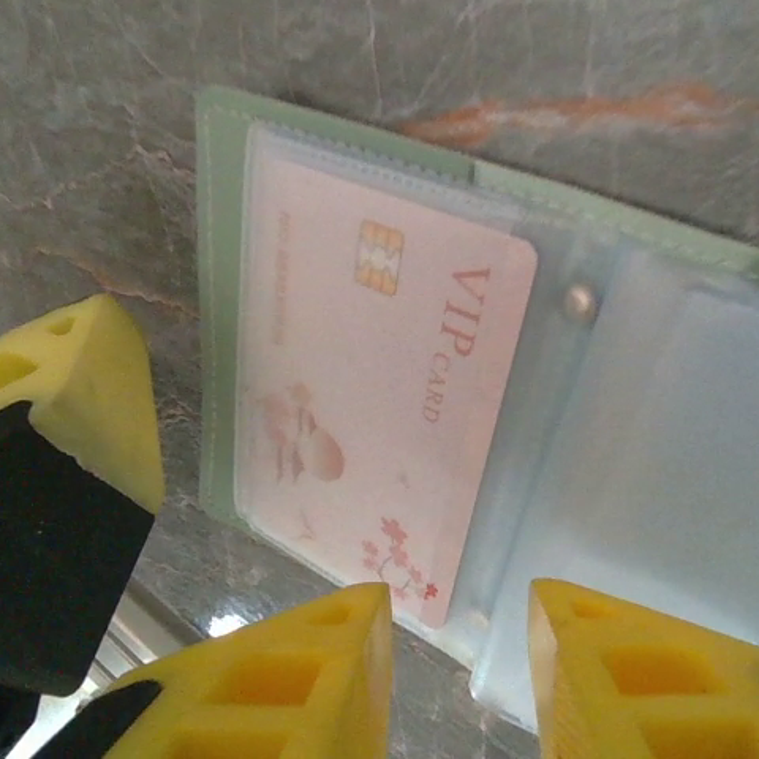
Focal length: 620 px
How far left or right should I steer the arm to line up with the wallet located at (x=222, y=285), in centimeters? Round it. Should be 5 centimeters to the left.
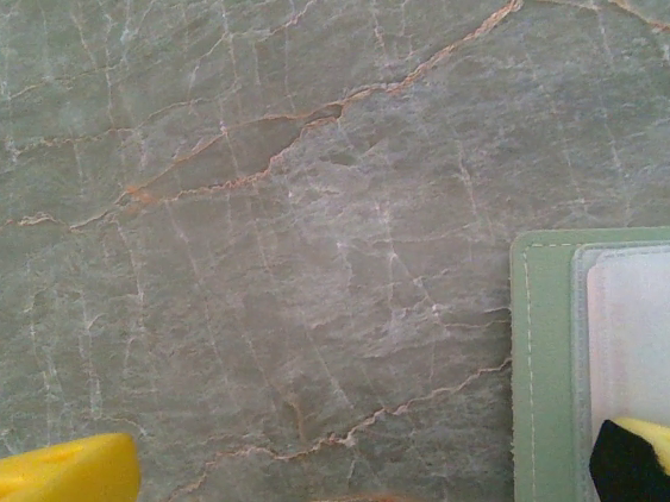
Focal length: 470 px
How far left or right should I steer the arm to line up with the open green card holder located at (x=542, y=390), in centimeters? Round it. Should be 4 centimeters to the right.
